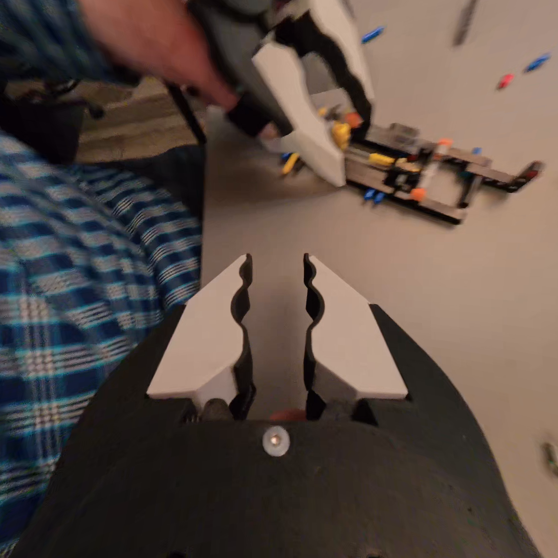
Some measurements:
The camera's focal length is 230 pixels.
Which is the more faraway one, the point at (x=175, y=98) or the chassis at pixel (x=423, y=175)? The point at (x=175, y=98)
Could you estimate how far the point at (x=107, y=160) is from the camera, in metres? Around 1.237 metres
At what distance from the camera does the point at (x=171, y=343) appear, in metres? Around 0.076 metres
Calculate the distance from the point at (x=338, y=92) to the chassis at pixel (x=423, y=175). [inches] Around 4.9 inches
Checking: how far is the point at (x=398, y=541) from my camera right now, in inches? Around 1.5 inches
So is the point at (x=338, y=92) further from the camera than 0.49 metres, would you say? No
